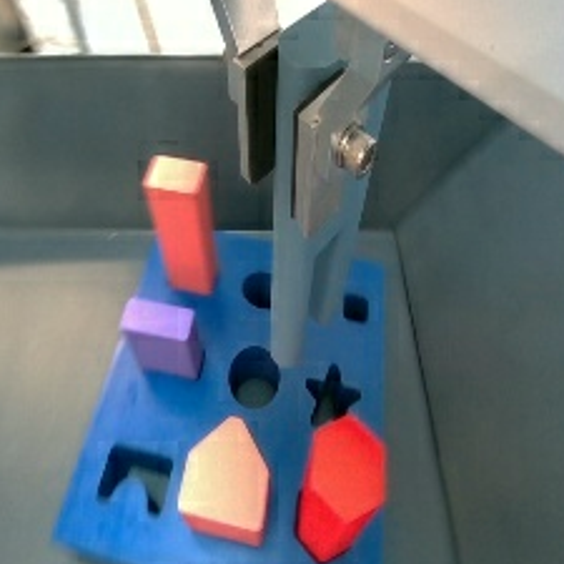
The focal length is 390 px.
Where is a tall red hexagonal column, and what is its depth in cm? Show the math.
Position in the image: (347, 472)
Edge pixels: (303, 482), (384, 498)
Apparent size = sqrt((384 - 303)^2 + (498 - 482)^2) = 83 px
Physical size ≈ 4.0 cm
Depth = focal length * physical size / apparent size = 390 * 4.0 / 83 = 18.8 cm
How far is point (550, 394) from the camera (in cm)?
29.1
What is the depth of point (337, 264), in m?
0.210
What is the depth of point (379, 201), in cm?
44.7
